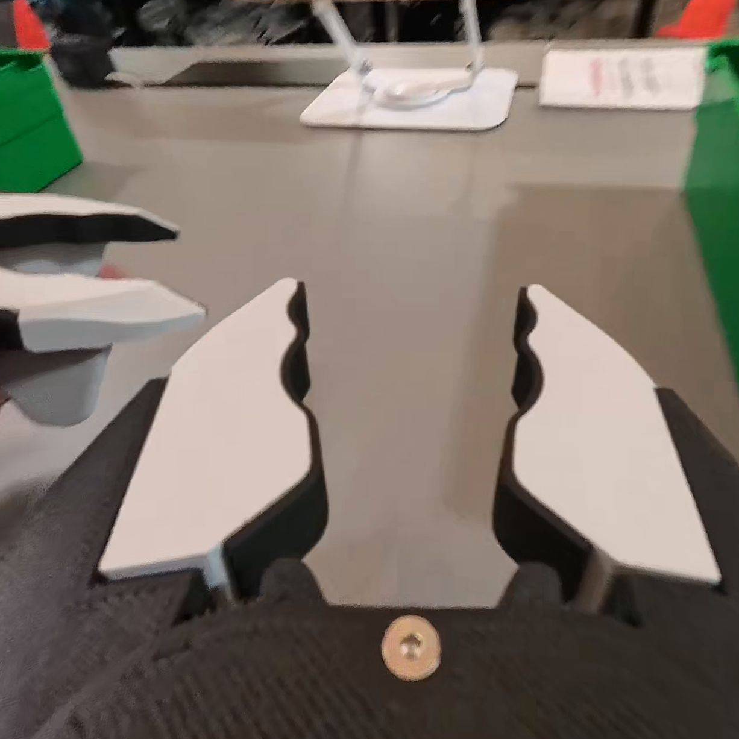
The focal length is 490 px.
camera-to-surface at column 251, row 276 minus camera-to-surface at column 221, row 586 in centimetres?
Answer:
28.0 centimeters
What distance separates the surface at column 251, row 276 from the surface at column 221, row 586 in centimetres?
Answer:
30.3 centimeters
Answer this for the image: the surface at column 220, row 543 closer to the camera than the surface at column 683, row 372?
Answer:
yes
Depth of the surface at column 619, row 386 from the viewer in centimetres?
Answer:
8.9 centimeters
